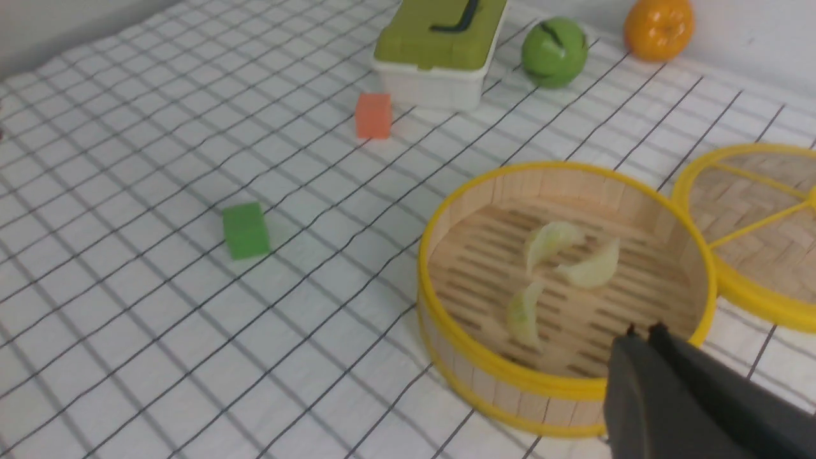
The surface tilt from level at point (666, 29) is 71 degrees.
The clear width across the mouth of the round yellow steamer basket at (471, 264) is 21.4 cm.
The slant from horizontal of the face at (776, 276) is 15 degrees.
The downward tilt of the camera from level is 46 degrees.
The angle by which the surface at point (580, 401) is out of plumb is 1 degree.
